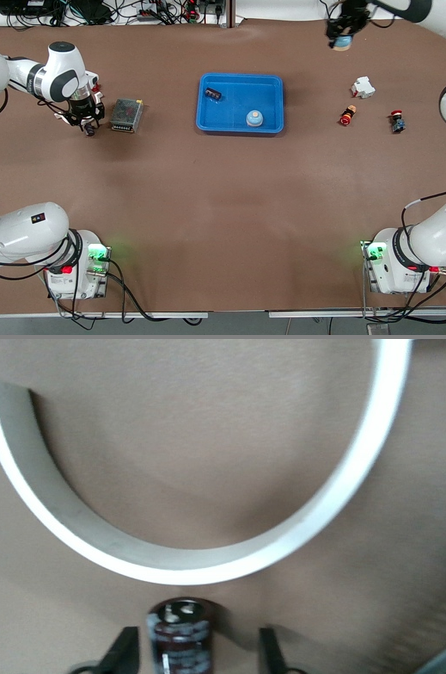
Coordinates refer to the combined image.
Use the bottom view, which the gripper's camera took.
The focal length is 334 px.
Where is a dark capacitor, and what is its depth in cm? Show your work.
Pixel: (184, 659)
Edge pixels: (152, 656), (212, 656)
Apparent span = 212 − 152 = 60 px
True span ≈ 2.7 cm
Distance from the camera = focal length × true span ÷ apparent span = 334 × 2.7 ÷ 60 = 15.0 cm
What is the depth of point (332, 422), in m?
0.126
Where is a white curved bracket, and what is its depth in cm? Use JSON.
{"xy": [173, 564], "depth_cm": 14.1}
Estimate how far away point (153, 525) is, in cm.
15.8
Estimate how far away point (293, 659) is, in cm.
15.8
